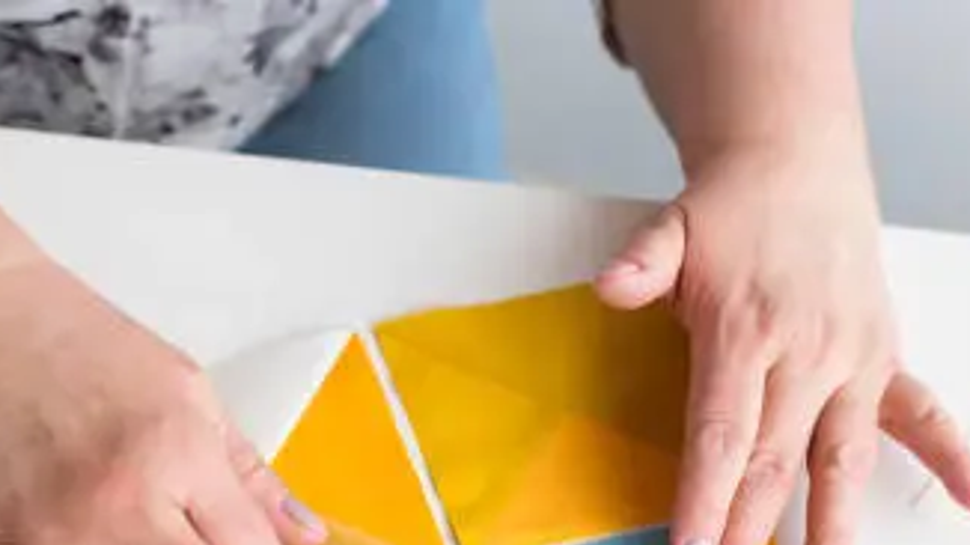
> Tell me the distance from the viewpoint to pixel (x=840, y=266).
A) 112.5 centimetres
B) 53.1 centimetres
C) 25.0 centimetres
A)
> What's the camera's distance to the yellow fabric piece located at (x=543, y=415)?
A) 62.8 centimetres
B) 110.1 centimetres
B)
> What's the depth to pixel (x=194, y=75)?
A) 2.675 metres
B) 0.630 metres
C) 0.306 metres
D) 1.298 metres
D)
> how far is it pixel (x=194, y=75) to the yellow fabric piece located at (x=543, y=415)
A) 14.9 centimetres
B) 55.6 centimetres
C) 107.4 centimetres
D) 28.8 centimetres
D)
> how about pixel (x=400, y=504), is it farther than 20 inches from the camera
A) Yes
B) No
A)
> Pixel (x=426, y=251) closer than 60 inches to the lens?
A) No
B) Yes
B)
